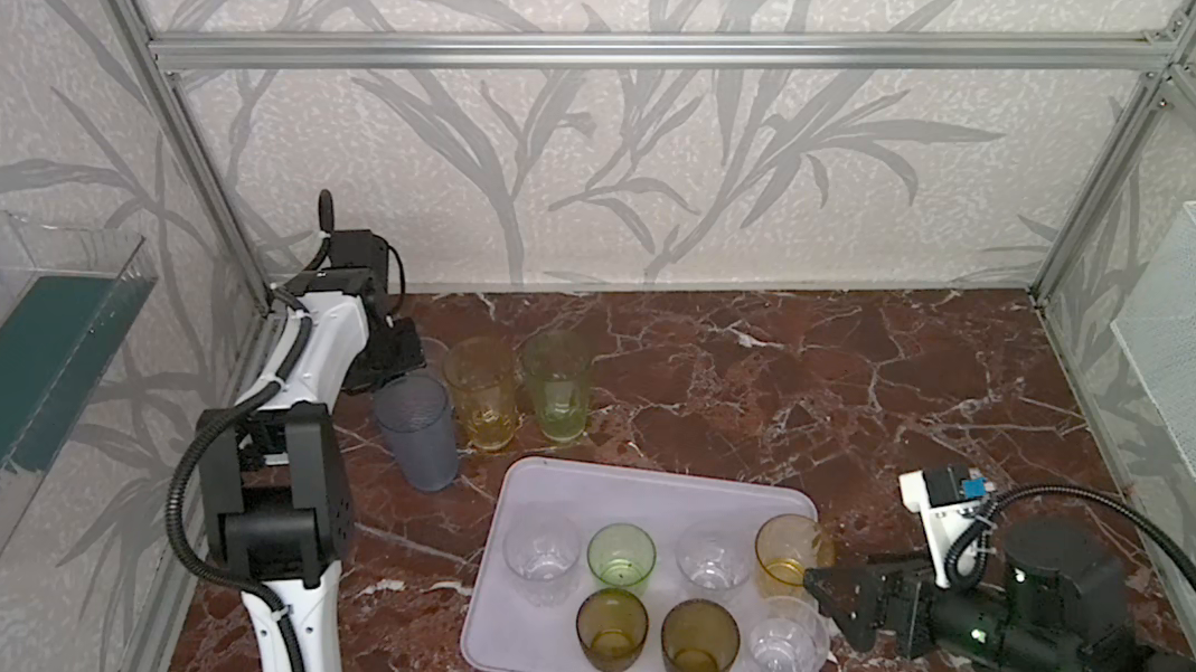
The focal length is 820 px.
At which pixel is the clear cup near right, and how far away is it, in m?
(713, 561), 0.955 m
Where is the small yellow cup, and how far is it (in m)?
(781, 557), 0.929 m
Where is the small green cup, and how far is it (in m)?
(619, 554), 0.930 m
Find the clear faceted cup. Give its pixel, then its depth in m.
(543, 545), 0.898 m
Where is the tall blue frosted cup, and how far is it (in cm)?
(421, 425), 91.5 cm
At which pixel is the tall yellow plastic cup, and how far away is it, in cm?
(489, 397), 99.8 cm
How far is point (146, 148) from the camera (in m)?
0.998
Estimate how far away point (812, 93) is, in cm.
104.4
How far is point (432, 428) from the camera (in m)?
0.922
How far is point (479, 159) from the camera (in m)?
1.113
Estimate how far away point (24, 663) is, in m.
0.793
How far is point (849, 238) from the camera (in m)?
1.227
